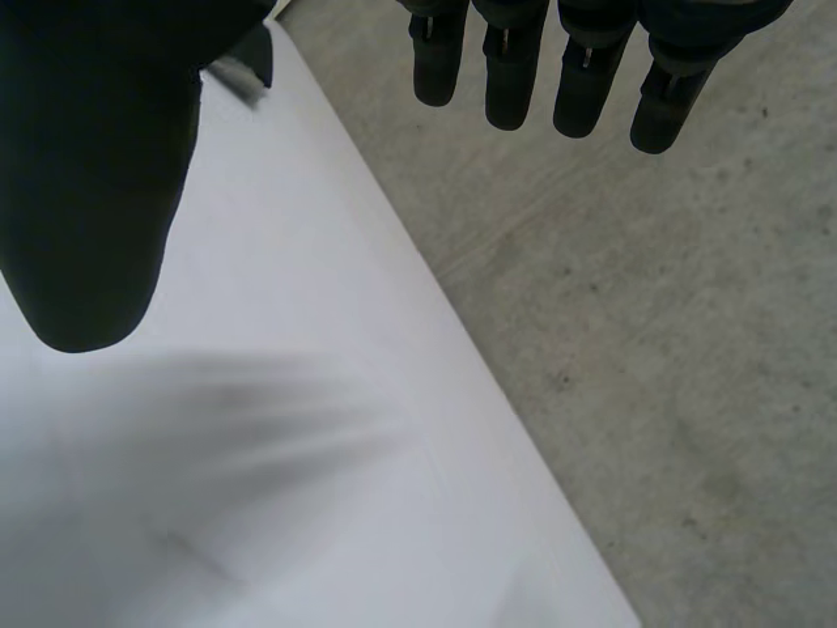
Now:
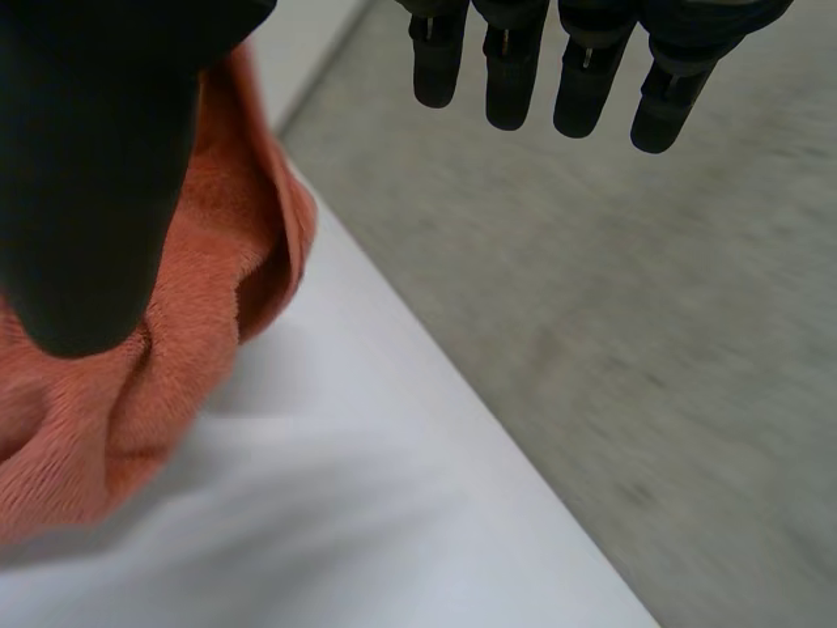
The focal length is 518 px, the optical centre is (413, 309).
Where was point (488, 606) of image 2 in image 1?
[432, 419]
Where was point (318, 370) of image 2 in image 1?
[313, 216]
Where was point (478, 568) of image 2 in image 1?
[427, 394]
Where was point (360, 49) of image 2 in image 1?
out of view
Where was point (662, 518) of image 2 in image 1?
[577, 402]
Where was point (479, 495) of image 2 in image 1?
[433, 351]
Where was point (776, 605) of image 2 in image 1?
[651, 473]
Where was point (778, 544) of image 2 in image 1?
[663, 428]
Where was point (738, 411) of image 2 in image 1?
[656, 320]
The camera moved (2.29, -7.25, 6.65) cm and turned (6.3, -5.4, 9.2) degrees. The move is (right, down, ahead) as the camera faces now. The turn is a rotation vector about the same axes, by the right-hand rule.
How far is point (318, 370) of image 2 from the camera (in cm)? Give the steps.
Match in image 1: (313, 216)
Lens distortion: small
With the camera's turn undone = (313, 216) rotated by (-6.3, 5.4, -9.2) degrees = (355, 287)
Shift in y = 287 - 370 = -83 px
Pixels from centre = 287 - 309 = -22 px
Depth = (focal length * move down - pixels from centre * move ahead) / shift = (518 * (-7.25) - (-22) * 6.65) / (-83) = (-3755.5 - (-146.3)) / (-83) = -3609.2 / (-83) = 43.5 cm
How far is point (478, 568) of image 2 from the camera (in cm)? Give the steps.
Match in image 1: (427, 394)
Lens distortion: small
With the camera's turn undone = (427, 394) rotated by (-6.3, 5.4, -9.2) degrees = (495, 447)
Shift in y = 447 - 568 = -121 px
Pixels from centre = 447 - 309 = 138 px
Depth = (focal length * move down - pixels from centre * move ahead) / shift = (518 * (-7.25) - 138 * 6.65) / (-121) = (-3755.5 - 917.7) / (-121) = -4673.2 / (-121) = 38.6 cm
